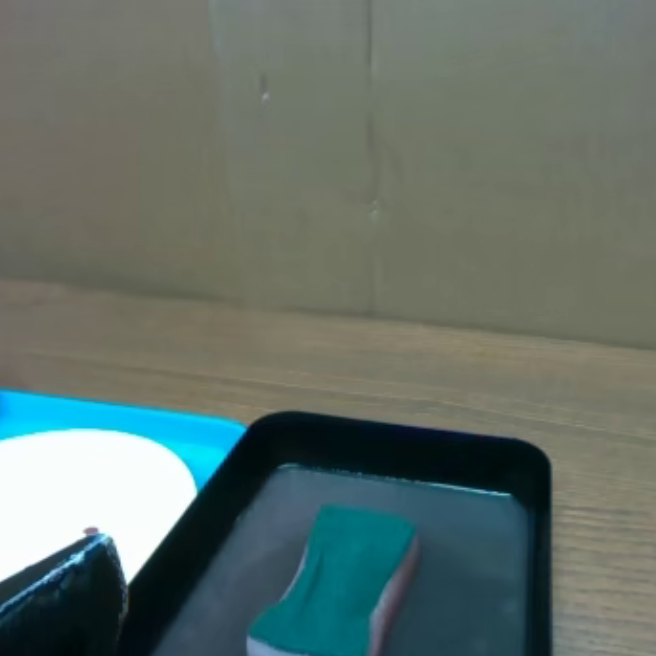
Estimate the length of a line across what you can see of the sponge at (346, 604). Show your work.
Physical span ≈ 5.0 cm
Opposite edges: (291, 584), (391, 621)
Span in the image = √((391 − 291)² + (621 − 584)²) = 107 px
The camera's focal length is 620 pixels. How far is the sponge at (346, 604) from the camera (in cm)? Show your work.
Distance from the camera = focal length × physical span ÷ span in the image = 620 × 5.0 ÷ 107 = 29.0 cm
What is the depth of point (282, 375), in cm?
53.5
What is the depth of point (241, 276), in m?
0.670
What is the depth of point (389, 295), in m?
0.640
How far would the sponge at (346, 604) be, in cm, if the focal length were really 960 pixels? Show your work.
Distance from the camera = focal length × physical span ÷ span in the image = 960 × 5.0 ÷ 107 = 44.9 cm
